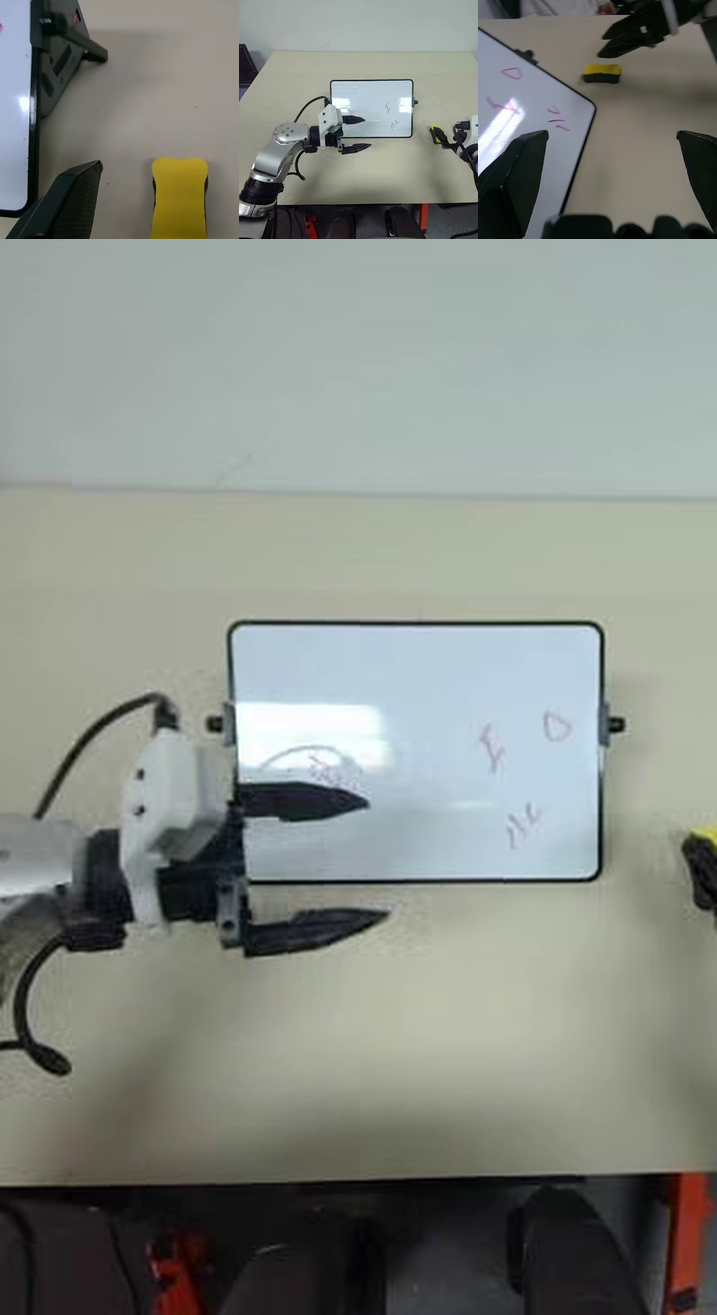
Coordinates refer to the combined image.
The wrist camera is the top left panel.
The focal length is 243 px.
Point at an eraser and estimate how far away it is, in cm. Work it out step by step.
Position in the image: (180, 212)
Opposite edges: (153, 214), (205, 216)
Size in the image = sqrt((205 - 153)^2 + (216 - 214)^2) = 52 px
Physical size ≈ 3.3 cm
Distance from the camera = focal length * physical size / size in the image = 243 * 3.3 / 52 = 15.4 cm
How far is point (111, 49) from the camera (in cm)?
24.2
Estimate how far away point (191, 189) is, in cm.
16.1
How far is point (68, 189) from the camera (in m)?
0.070
